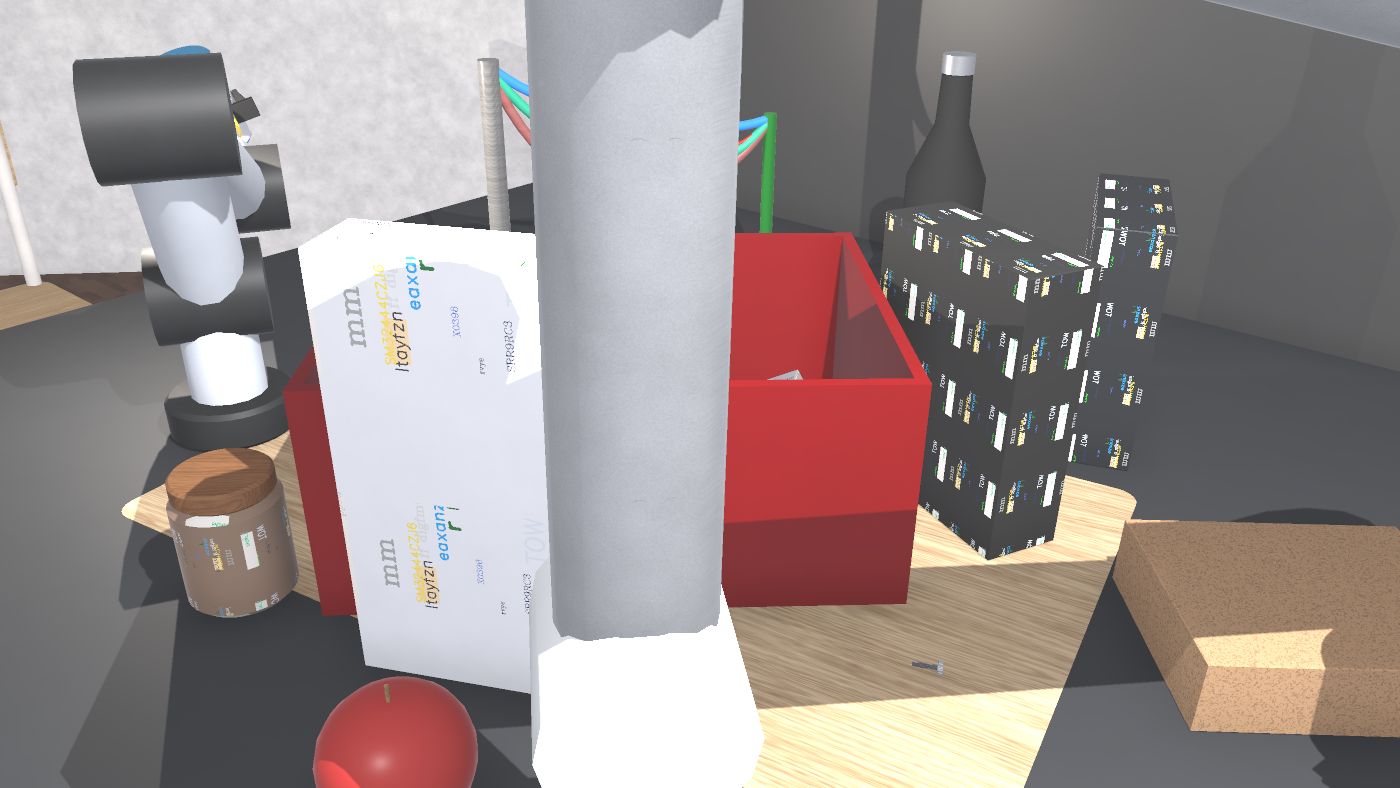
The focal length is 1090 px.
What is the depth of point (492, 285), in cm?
55.5
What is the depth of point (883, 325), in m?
0.781
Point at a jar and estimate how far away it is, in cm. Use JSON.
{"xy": [231, 532], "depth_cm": 70.5}
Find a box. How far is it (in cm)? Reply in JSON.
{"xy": [1270, 622], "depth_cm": 66.5}
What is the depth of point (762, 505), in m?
0.718
